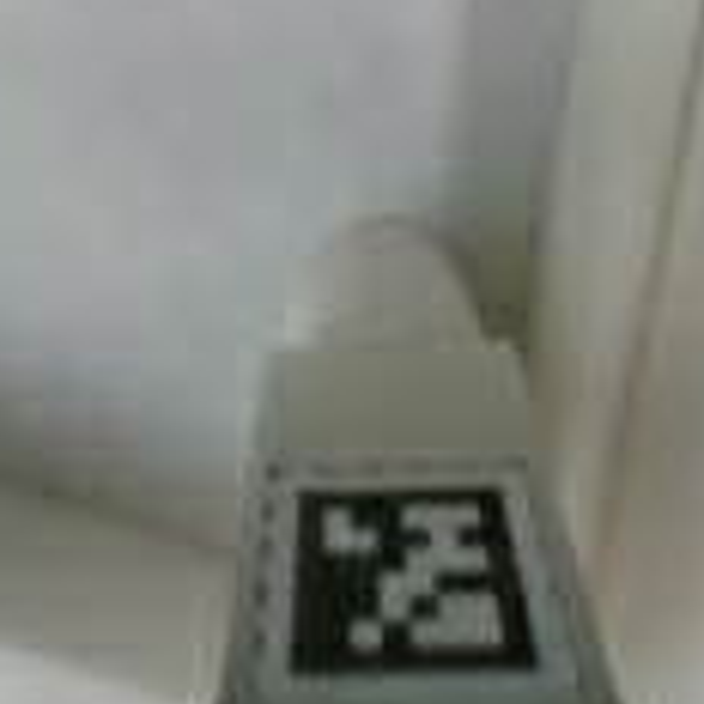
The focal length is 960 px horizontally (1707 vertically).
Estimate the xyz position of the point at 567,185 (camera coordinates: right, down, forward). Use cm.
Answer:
(2.9, -1.3, 13.0)

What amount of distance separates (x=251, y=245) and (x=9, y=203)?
0.035 m

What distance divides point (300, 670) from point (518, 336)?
0.079 metres

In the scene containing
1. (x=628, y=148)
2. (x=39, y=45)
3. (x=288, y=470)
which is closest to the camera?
(x=288, y=470)

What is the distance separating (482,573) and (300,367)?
1.18 inches

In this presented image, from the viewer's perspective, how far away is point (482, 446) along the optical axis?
0.092 metres

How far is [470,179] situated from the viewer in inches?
5.47

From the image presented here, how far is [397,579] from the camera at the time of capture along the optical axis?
78mm

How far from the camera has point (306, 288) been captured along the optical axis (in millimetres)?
139

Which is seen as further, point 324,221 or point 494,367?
point 324,221

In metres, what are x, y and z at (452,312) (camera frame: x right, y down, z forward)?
(0.014, -0.003, 0.133)

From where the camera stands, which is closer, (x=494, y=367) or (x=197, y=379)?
(x=494, y=367)

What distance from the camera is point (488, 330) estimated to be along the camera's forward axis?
0.143 meters

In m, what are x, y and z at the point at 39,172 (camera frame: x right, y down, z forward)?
(-0.045, -0.014, 0.137)

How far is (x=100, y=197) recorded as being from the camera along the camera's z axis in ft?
0.452

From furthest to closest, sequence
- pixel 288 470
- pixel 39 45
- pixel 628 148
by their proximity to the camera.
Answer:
1. pixel 39 45
2. pixel 628 148
3. pixel 288 470

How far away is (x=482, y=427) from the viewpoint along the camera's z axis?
9.4cm

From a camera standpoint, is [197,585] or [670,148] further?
[197,585]

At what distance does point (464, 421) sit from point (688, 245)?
0.038 meters

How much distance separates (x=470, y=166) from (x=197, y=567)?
5.3 cm

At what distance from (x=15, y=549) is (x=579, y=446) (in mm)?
78

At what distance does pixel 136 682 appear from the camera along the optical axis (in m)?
0.126

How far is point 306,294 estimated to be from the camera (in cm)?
13.8
